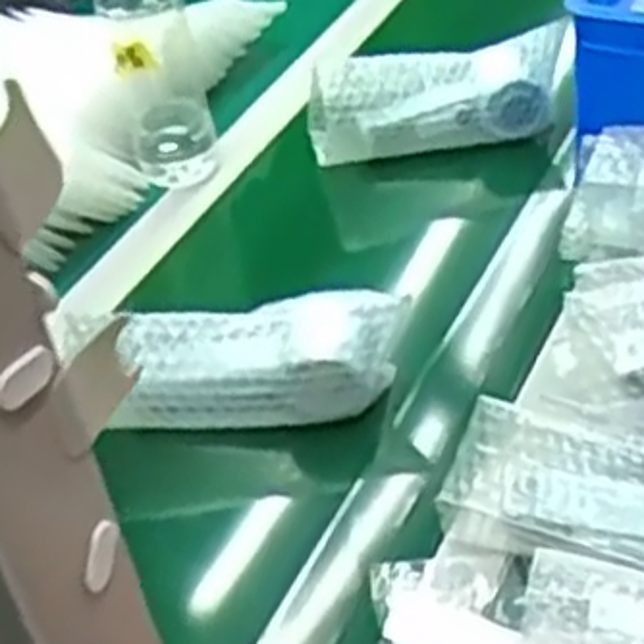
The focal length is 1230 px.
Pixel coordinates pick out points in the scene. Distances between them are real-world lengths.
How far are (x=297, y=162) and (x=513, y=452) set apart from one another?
46.2cm

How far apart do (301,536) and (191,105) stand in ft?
1.267

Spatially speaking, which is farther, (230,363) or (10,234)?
(230,363)

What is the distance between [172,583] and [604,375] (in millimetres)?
557

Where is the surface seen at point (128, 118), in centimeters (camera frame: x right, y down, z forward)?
(-14.9, -15.7, 96.2)

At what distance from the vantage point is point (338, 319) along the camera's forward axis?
0.764 m

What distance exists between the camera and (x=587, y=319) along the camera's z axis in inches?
25.88

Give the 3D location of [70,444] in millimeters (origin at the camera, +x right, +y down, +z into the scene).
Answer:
(-60, 29, 305)

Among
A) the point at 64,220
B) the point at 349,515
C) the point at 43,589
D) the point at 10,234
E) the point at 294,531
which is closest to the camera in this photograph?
the point at 10,234

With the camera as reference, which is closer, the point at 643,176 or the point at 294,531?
the point at 643,176

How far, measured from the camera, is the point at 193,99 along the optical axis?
987mm

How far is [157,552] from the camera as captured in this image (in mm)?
1083

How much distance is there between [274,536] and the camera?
1.094 m

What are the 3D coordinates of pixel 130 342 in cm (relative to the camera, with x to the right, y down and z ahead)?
(-11.6, 1.2, 76.3)

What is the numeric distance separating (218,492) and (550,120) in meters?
0.421

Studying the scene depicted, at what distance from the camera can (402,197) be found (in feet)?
3.412

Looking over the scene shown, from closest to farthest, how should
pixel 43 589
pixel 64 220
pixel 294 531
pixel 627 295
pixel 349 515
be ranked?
pixel 43 589, pixel 627 295, pixel 349 515, pixel 64 220, pixel 294 531

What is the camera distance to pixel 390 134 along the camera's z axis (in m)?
0.987

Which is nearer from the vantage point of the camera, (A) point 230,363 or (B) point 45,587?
(B) point 45,587

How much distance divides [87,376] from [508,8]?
1.558m

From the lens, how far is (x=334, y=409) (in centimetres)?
78.1

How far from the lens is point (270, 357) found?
30.46 inches

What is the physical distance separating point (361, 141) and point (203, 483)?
1.036ft
